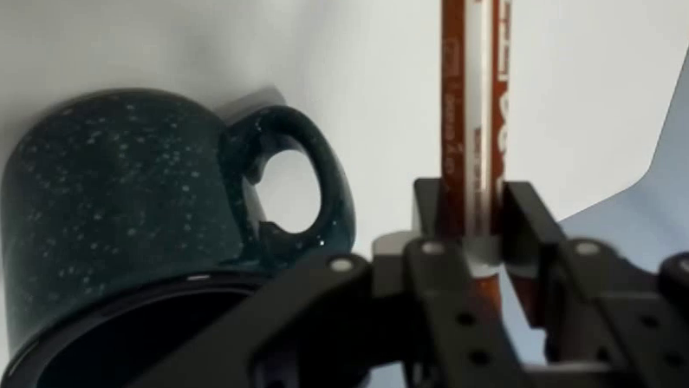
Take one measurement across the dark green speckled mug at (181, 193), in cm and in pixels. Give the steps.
Real span: about 12.3 cm
Opposite edges: (7, 315), (299, 112)
Span in pixels = sqrt((299 - 7)^2 + (315 - 112)^2) = 356 px
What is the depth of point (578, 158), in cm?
42.0
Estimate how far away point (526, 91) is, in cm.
34.1
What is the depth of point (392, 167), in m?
0.345
